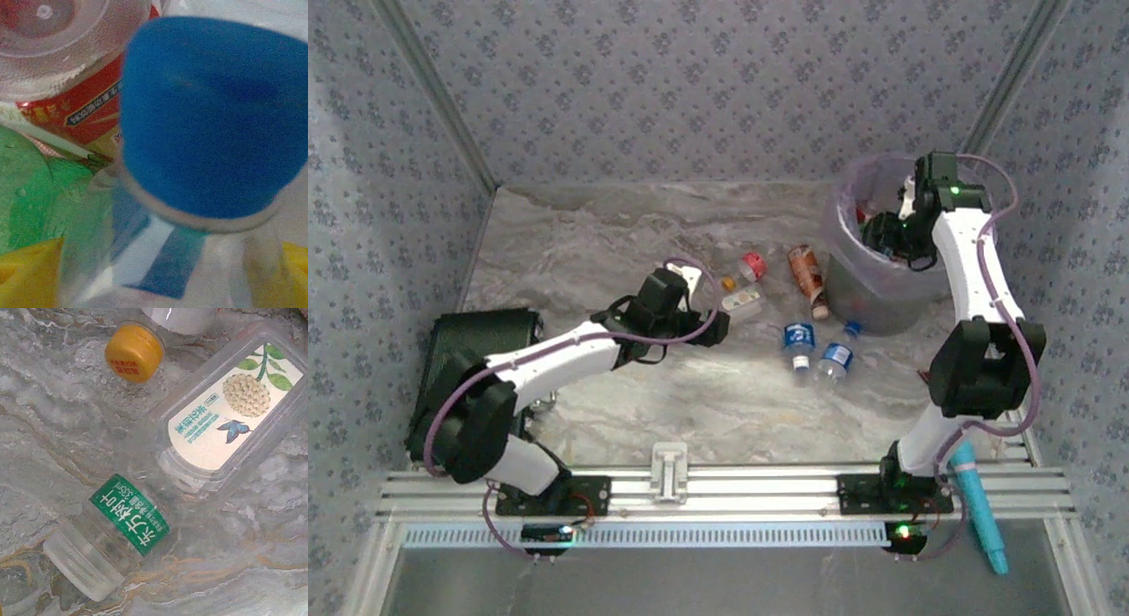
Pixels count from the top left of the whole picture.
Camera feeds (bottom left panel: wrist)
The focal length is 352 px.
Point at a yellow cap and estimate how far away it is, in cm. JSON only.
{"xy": [134, 351], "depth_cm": 18.4}
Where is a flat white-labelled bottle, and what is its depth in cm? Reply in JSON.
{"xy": [236, 410], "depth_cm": 16.6}
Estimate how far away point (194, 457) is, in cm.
15.8
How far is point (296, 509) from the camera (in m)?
0.23
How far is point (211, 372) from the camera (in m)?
0.17
